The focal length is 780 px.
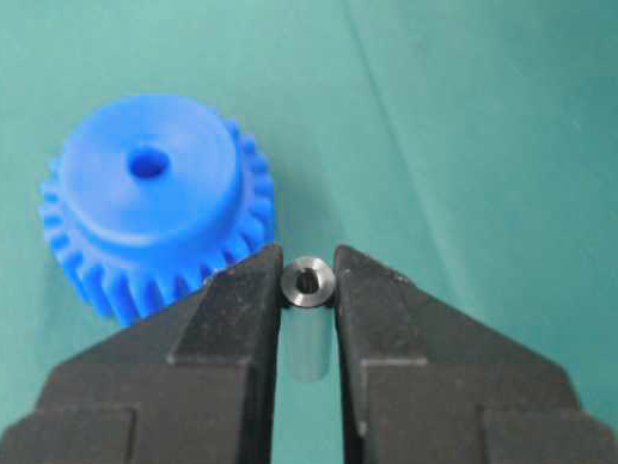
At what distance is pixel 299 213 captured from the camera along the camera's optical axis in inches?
11.71

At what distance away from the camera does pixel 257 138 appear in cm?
31.7

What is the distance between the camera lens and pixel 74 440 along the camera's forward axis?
80 millimetres

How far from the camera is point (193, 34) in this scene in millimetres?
347

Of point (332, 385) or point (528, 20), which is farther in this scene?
point (528, 20)

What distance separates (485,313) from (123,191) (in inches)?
5.18

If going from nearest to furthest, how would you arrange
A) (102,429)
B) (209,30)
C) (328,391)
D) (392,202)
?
(102,429), (328,391), (392,202), (209,30)

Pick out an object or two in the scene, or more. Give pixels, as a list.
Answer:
- shaft (309, 317)

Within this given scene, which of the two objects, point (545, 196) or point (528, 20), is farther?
point (528, 20)

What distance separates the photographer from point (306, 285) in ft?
0.519

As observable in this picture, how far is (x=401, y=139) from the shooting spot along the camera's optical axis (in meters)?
0.317

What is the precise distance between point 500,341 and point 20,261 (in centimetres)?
22.5

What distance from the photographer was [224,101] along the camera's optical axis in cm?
32.7

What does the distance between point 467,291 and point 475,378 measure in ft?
0.629

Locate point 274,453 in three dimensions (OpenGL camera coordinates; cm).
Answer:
(-1.1, -7.1, -24.9)

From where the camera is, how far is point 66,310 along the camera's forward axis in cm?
27.6

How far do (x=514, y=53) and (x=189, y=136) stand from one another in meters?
0.160

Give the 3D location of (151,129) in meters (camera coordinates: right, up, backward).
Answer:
(-0.054, 0.035, -0.264)
